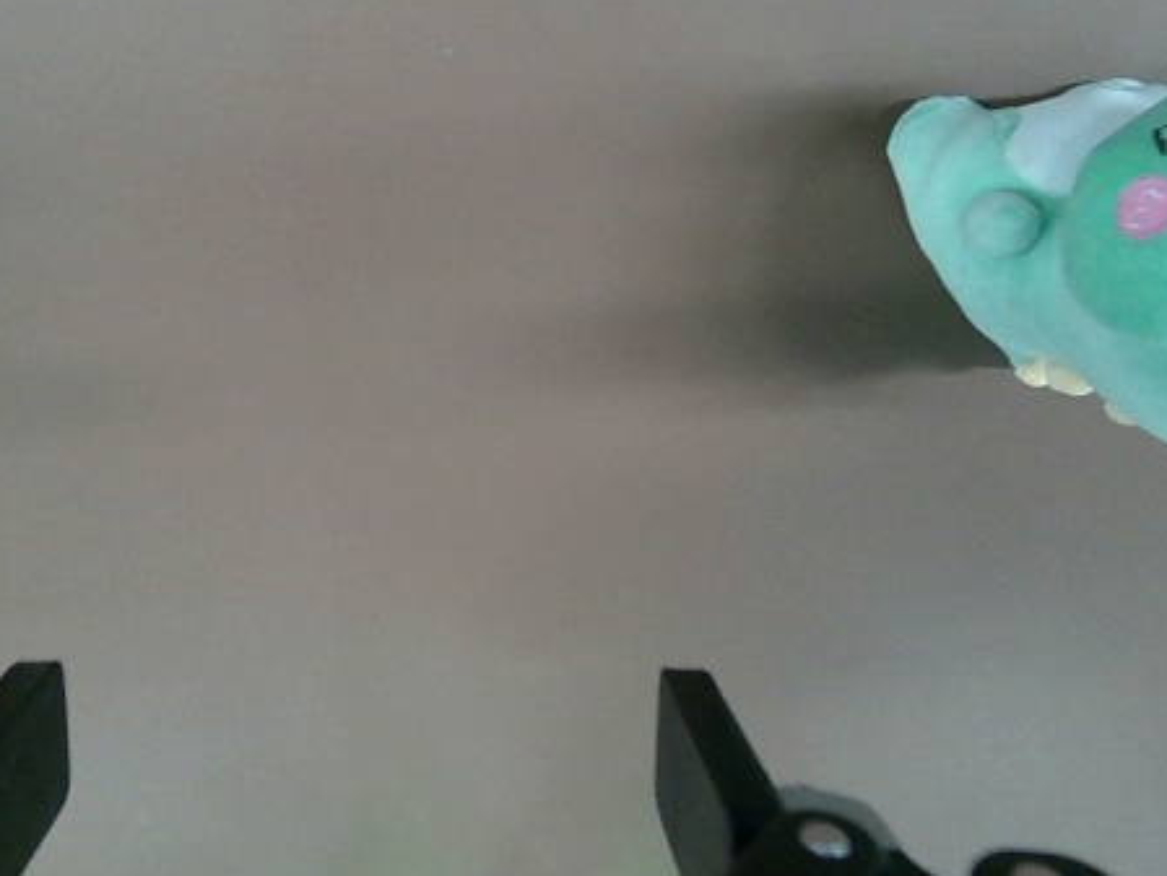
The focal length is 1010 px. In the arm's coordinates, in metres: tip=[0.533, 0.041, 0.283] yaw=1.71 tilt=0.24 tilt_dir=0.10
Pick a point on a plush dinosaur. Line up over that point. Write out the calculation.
Plush dinosaur: at (1087, 219)
Where the gripper would land: (411, 231)
Error right in the picture ~ 0.207 m
Error up in the picture ~ 0.036 m
Picture right, in the arm's axes = (cos(yaw), sin(yaw)) = (cos(1.71), sin(1.71)) = (-0.139, 0.990)
Picture up, in the arm's axes = (-sin(yaw), cos(yaw)) = (-0.990, -0.139)
Move = error right * picture right + error up * picture up = 0.207 * (-0.139, 0.990) + 0.036 * (-0.990, -0.139) = (-0.064, 0.200) m
New position = tip + move = (0.533, 0.041) + (-0.064, 0.200) = (0.469, 0.241) m
Distance to move = sqrt((-0.064)**2 + 0.200**2) = 0.210 m
Lined up already (within 0.02 m)? 0.210 >= 0.02, so no
